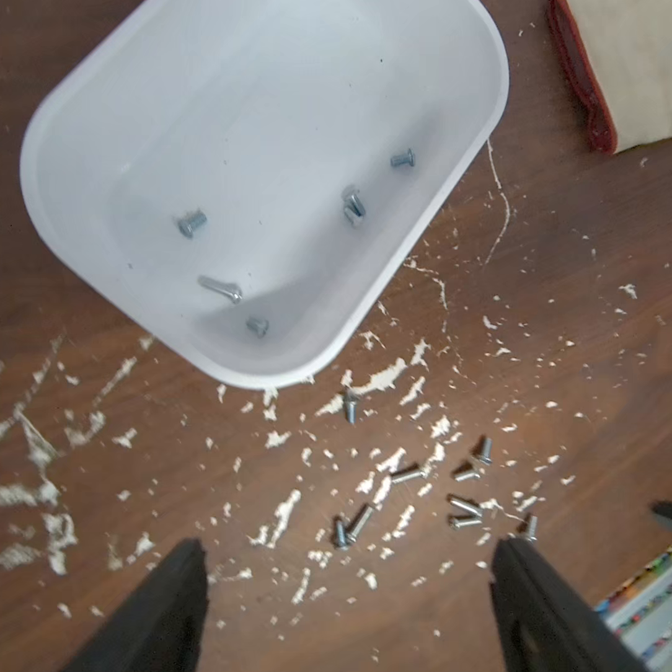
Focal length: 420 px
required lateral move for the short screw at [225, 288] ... left
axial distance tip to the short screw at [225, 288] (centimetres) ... 17.1
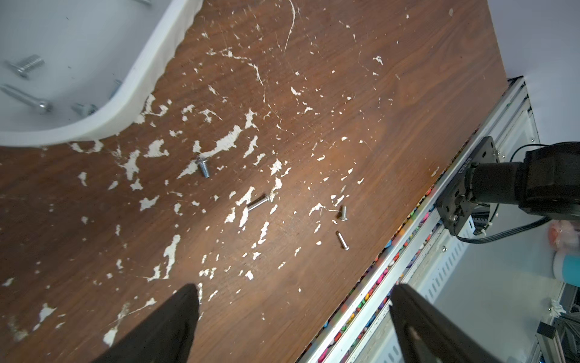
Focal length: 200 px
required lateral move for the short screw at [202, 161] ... left
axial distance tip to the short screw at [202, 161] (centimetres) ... 9.9
